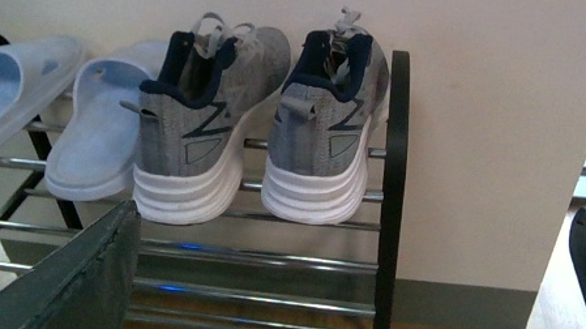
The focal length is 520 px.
The forward offset of the grey sneaker at x=334, y=90 from the gripper's fingertips along the approach axis is 11.4 inches.
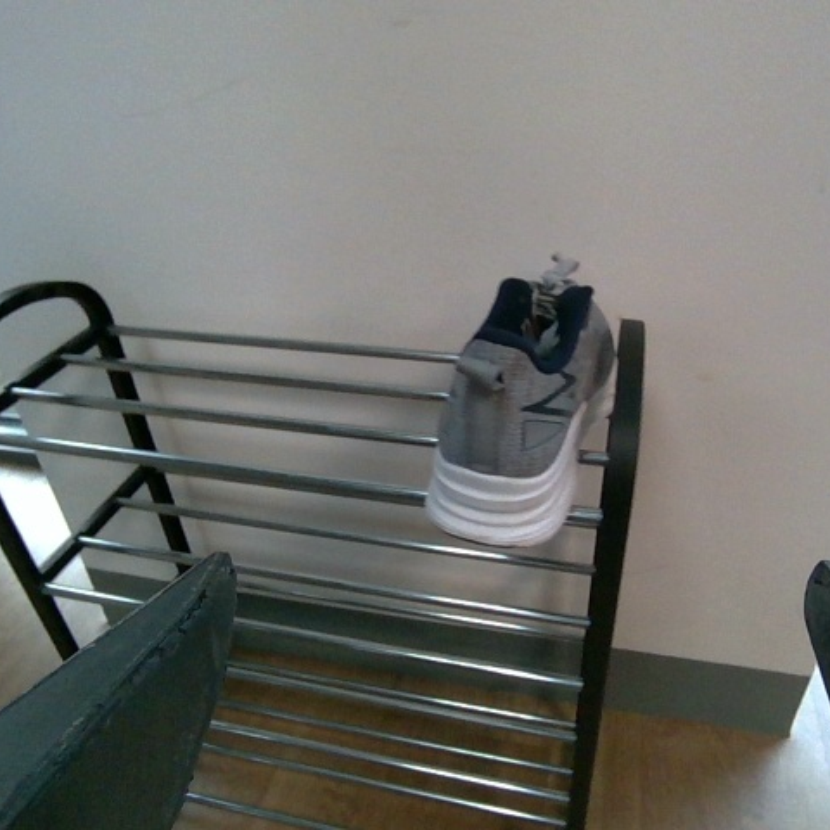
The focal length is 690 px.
The forward offset of the grey sneaker at x=531, y=381 from the gripper's fingertips along the approach axis is 10.3 inches.
